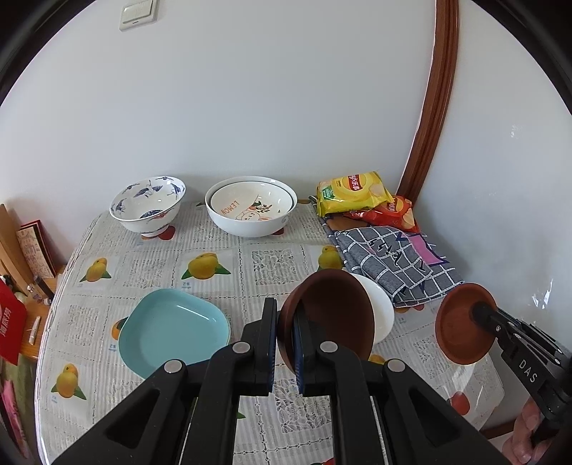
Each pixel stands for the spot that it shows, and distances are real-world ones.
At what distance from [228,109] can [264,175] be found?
0.201 m

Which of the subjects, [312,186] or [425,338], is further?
[312,186]

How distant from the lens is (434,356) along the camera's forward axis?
288mm

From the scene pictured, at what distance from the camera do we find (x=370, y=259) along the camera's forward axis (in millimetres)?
370

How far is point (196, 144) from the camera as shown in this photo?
456 mm

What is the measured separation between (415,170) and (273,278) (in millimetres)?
589

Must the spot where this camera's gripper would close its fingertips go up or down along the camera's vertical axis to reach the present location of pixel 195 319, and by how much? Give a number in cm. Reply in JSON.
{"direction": "down", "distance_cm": 6.8}

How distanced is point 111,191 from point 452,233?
0.987 m

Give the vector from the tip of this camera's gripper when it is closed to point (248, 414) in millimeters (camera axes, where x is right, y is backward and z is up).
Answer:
(-43, -88, -174)

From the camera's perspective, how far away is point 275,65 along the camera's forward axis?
0.368 meters

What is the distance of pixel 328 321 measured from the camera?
0.132 m

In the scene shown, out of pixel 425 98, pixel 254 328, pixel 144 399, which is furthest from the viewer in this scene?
pixel 425 98

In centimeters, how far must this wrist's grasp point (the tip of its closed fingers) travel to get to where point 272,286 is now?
24.7

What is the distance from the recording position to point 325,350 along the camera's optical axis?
0.072m

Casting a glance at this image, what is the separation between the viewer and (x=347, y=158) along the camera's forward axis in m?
0.573

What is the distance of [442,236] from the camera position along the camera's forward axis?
1.832ft

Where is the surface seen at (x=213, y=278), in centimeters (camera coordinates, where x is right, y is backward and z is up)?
(-12.0, -37.1, -5.1)

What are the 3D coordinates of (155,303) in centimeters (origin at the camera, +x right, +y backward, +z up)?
(-19.2, -28.4, -8.2)

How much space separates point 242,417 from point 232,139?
54.4cm

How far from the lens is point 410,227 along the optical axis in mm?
483

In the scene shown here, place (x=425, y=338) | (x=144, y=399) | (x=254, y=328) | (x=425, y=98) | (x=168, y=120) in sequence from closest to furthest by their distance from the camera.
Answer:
(x=144, y=399)
(x=254, y=328)
(x=425, y=338)
(x=168, y=120)
(x=425, y=98)

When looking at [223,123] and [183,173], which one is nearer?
[223,123]

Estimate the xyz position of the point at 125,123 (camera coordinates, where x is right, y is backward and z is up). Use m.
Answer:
(-0.376, -0.360, 0.300)

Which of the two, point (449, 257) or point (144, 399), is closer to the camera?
point (144, 399)

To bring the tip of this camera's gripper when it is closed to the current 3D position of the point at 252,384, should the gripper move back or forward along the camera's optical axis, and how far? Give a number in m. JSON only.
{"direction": "back", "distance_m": 0.068}

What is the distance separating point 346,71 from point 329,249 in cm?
45.0

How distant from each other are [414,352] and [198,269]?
407 mm
